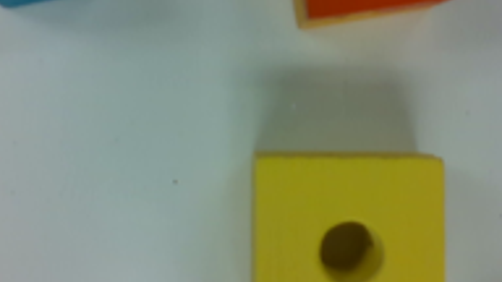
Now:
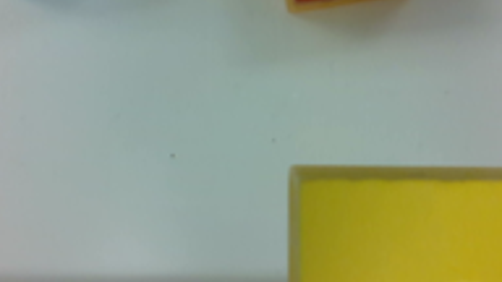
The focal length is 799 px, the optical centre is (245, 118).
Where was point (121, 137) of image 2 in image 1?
[121, 163]
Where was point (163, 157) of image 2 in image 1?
[165, 185]
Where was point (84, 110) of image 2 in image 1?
[82, 135]
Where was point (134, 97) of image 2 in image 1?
[135, 121]
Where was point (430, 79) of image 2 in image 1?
[449, 102]
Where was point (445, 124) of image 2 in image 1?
[466, 149]
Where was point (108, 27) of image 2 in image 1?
[107, 46]
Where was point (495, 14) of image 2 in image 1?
out of view
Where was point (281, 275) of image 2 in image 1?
out of view
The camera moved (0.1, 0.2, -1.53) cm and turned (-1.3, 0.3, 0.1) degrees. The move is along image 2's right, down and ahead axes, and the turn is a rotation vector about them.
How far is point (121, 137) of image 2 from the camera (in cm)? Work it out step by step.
Same point in image 1: (121, 163)
Lens distortion: small
Corrected for the turn = (121, 163) rotated by (1.3, -0.3, -0.1) degrees = (117, 145)
Shift in y = 145 - 137 = 8 px, too small to triangulate
Depth by eye ≈ 25.3 cm
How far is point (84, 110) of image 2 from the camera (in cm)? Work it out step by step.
Same point in image 1: (82, 135)
Lens distortion: small
Corrected for the turn = (82, 135) rotated by (1.3, -0.3, -0.1) degrees = (78, 117)
Shift in y = 117 - 110 = 7 px, too small to triangulate
Depth by eye ≈ 25.2 cm
